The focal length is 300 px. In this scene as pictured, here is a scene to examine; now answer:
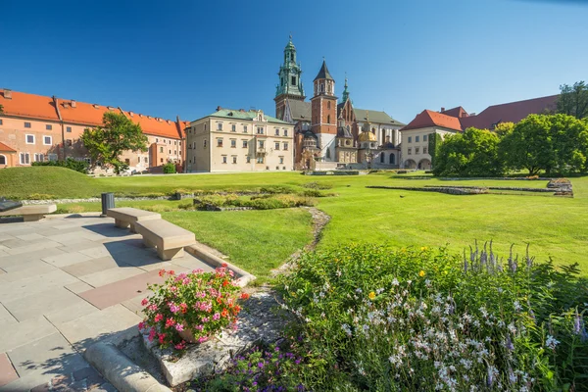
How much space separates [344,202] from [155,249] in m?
10.7

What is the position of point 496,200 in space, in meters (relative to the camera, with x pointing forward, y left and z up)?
(15.80, -10.80, -0.24)

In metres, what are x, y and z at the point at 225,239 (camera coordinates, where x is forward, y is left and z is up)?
(8.30, 1.91, -1.22)

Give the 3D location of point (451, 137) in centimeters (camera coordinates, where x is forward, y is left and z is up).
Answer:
(4097, -2175, 806)

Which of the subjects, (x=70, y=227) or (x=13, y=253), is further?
(x=70, y=227)

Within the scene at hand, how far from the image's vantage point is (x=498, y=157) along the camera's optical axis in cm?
3650

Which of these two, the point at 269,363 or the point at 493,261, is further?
the point at 493,261

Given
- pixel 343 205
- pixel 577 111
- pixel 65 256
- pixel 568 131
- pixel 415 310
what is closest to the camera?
pixel 415 310

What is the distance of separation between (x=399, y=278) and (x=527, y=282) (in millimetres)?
1248

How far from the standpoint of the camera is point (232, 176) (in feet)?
132

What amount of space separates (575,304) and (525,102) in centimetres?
9032

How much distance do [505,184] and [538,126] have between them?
48.8 ft

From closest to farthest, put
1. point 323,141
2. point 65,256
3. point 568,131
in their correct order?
point 65,256 < point 568,131 < point 323,141

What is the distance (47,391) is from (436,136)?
70093 millimetres

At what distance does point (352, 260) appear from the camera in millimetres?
4191

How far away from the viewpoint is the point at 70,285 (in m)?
5.25

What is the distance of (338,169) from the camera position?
233 feet

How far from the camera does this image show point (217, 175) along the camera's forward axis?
138 ft

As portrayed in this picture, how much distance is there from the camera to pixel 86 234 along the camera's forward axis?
29.3 feet

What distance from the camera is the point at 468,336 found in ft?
8.75

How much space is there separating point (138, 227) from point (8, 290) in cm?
281

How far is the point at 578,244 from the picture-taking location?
7.40m

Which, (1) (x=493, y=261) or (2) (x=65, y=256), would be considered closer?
(1) (x=493, y=261)
